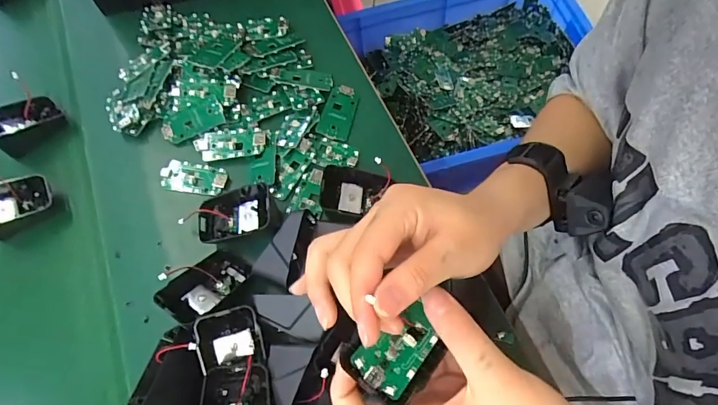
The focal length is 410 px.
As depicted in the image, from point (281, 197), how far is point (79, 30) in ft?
1.09

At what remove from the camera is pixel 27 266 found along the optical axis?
0.40 meters

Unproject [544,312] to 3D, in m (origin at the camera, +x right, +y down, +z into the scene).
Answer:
(0.177, 0.105, 0.385)

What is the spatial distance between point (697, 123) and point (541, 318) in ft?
0.78

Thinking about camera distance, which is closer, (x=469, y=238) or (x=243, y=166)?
(x=469, y=238)

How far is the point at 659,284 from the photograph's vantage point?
0.800 ft

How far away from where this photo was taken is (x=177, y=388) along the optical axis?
299 mm

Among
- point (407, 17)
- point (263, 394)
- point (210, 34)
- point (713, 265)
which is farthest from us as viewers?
point (407, 17)

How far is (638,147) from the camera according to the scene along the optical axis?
0.804 feet

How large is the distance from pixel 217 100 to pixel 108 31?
0.612 ft

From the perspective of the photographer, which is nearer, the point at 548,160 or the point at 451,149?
the point at 548,160

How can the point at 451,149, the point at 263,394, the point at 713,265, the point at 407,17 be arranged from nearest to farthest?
the point at 713,265, the point at 263,394, the point at 451,149, the point at 407,17

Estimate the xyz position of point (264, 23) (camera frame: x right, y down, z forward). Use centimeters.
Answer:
(-10.9, -20.7, 48.4)

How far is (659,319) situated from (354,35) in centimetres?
79.4

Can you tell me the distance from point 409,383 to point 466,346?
0.121 feet

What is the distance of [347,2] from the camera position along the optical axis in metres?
1.09

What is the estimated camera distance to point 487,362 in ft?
0.66

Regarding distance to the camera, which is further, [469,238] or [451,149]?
[451,149]

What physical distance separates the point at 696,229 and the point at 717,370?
7.4 cm

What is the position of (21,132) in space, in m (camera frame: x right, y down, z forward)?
(-0.349, -0.072, 0.440)

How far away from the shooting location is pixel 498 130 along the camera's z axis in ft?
2.40

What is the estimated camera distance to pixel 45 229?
41.0 cm

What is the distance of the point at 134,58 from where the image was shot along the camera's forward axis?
1.534ft
